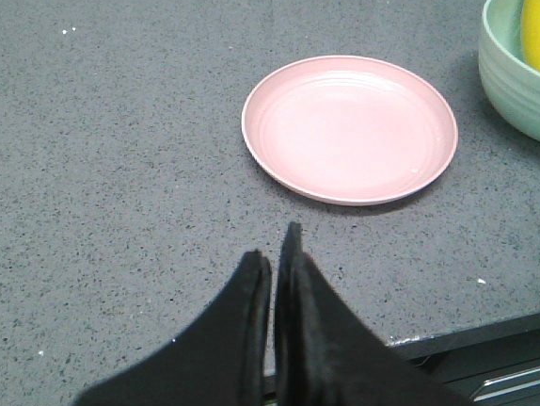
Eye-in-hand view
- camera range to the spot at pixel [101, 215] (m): 0.39
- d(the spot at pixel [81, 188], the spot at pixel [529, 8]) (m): 0.45
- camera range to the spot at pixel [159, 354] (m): 0.07
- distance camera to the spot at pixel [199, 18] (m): 0.59
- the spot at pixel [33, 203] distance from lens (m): 0.41
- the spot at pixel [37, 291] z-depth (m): 0.35
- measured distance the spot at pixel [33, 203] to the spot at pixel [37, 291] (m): 0.09
